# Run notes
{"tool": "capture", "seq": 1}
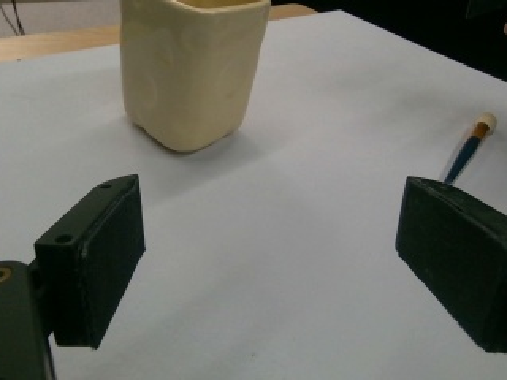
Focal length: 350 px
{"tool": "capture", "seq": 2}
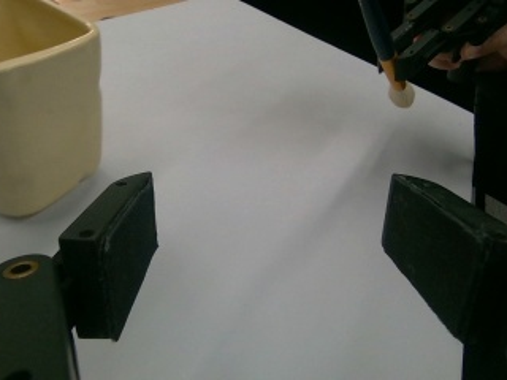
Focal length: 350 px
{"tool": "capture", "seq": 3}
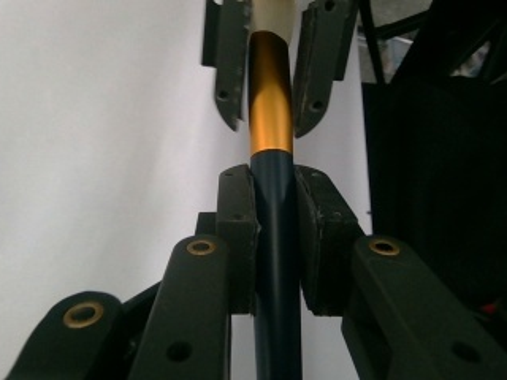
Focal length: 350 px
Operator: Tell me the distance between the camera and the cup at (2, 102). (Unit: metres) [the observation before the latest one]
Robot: Approx. 0.153 meters
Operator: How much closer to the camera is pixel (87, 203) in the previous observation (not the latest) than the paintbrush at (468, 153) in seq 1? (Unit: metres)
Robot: 0.121 meters
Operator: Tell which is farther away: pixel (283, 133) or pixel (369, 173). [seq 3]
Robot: Pixel (369, 173)
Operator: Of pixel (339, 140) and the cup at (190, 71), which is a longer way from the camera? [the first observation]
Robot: Pixel (339, 140)
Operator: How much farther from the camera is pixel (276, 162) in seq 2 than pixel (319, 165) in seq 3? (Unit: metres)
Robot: 0.132 meters
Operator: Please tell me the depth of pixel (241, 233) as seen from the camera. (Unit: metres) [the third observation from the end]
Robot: Approx. 0.228 meters
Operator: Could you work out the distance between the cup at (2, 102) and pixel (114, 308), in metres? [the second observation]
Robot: Approx. 0.137 meters
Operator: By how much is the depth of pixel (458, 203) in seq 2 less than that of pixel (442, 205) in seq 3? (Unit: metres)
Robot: 0.128 meters
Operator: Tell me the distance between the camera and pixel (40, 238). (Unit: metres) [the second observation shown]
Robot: Approx. 0.212 meters
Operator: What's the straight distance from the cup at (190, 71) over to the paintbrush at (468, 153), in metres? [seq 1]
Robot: Approx. 0.300 meters
